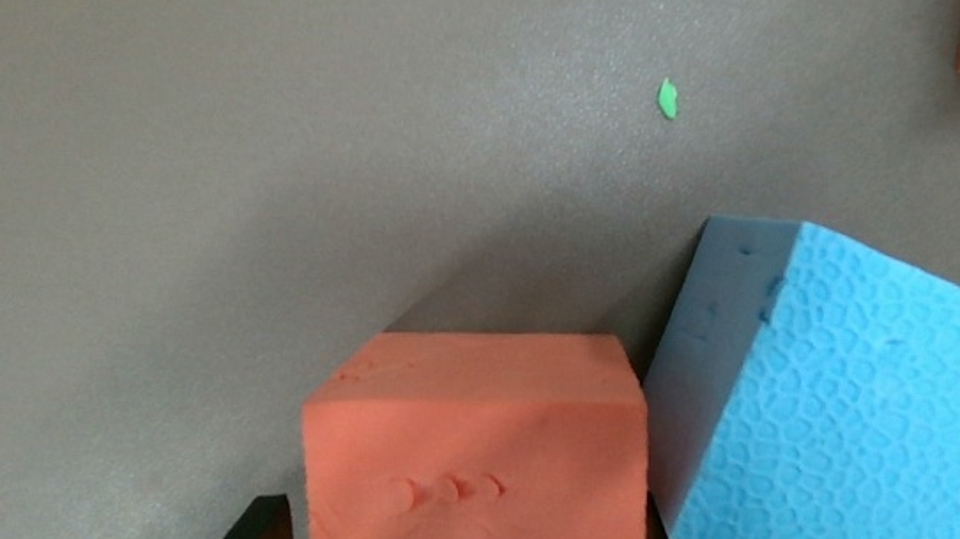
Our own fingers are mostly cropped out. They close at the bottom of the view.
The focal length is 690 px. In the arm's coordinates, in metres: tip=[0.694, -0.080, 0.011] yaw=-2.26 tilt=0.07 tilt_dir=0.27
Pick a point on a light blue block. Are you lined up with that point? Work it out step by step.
Light blue block: pixel (865, 419)
Spot straight below the gripper: (468, 513)
Error right in the image ≈ 0.073 m
Error up in the image ≈ 0.036 m
Image right, in the arm's axes = (cos(yaw), sin(yaw)) = (cos(-2.26), sin(-2.26)) = (-0.636, -0.772)
Image up, in the arm's axes = (-sin(yaw), cos(yaw)) = (0.772, -0.636)
Move = error right × image right + error up × image up = 0.073 × (-0.636, -0.772) + 0.036 × (0.772, -0.636) = (-0.019, -0.079) m
New position = tip + move = (0.694, -0.080) + (-0.019, -0.079) = (0.675, -0.159) m
Length of the move = √((-0.019)² + (-0.079)²) = 0.081 m
Lined up (within 0.02 m)? 0.081 ≥ 0.02, so no
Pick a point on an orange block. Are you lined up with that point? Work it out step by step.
Orange block: pixel (476, 463)
Spot straight below the gripper: (468, 513)
Error right in the image ≈ 0.006 m
Error up in the image ≈ 0.027 m
Image right, in the arm's axes = (cos(yaw), sin(yaw)) = (cos(-2.26), sin(-2.26)) = (-0.636, -0.772)
Image up, in the arm's axes = (-sin(yaw), cos(yaw)) = (0.772, -0.636)
Move = error right × image right + error up × image up = 0.006 × (-0.636, -0.772) + 0.027 × (0.772, -0.636) = (0.017, -0.022) m
New position = tip + move = (0.694, -0.080) + (0.017, -0.022) = (0.711, -0.102) m
Length of the move = √(0.017² + (-0.022)²) = 0.028 m
Lined up (within 0.02 m)? 0.028 ≥ 0.02, so no
